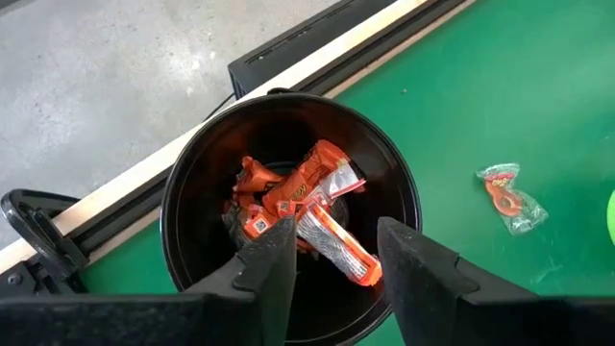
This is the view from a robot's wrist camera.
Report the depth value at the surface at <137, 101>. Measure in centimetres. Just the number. 108.4
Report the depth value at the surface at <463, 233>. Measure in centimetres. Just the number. 31.0
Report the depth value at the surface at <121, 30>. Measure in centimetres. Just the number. 111.5
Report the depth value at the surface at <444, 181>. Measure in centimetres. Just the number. 31.5
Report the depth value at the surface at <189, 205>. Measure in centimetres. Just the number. 19.2
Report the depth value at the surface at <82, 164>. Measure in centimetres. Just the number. 102.8
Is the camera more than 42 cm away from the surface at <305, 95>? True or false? False
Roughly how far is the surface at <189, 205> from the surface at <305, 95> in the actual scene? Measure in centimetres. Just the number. 9.7
